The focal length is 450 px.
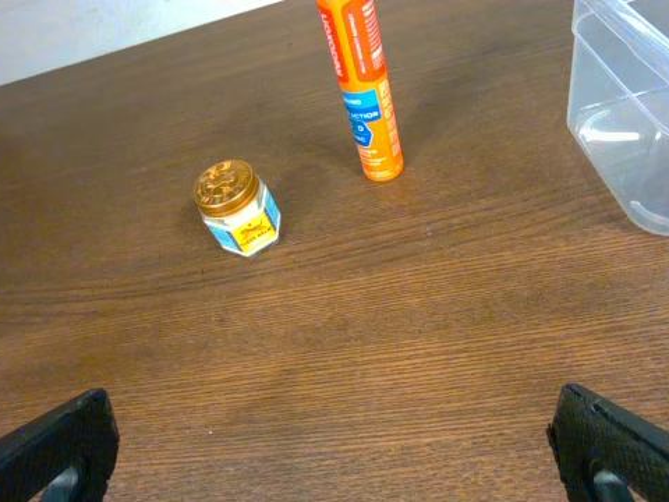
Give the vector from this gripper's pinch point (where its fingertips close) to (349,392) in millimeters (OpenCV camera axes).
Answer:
(7, 35, 126)

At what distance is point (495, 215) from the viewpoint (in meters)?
0.26

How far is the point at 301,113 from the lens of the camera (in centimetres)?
38.2

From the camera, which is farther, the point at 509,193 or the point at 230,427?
the point at 509,193

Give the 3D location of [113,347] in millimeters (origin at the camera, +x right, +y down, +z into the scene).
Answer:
(-136, 60, 278)

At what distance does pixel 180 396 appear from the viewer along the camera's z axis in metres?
0.24

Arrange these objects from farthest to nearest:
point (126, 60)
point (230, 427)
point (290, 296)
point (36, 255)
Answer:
1. point (126, 60)
2. point (36, 255)
3. point (290, 296)
4. point (230, 427)

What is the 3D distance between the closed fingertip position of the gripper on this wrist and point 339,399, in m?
0.13

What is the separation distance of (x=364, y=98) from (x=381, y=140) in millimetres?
32

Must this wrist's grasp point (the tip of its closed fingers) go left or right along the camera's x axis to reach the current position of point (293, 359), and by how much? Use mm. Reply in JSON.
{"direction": "left", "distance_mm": 22}

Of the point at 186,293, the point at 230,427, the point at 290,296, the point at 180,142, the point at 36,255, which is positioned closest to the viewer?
the point at 230,427

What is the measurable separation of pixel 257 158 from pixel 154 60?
278 millimetres

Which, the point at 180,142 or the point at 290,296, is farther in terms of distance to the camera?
the point at 180,142

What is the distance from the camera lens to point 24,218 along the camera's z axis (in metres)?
0.40

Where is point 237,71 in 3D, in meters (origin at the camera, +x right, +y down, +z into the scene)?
(-0.099, -0.183, 0.462)

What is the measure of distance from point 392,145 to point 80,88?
0.45 m

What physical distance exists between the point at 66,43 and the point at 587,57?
624 mm

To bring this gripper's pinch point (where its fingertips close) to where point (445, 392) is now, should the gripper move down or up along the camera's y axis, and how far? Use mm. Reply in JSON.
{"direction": "down", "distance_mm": 32}

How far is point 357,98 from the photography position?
258mm

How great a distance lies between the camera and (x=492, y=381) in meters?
0.21

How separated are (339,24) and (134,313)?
0.21 m

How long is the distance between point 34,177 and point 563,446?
0.50 m

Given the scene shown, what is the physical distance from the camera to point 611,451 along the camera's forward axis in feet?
0.24

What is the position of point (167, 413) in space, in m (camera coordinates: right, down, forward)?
(-0.088, 0.086, 0.240)

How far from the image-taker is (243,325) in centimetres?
26.3

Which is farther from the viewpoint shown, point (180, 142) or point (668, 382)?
point (180, 142)

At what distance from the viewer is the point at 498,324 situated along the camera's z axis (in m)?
0.22
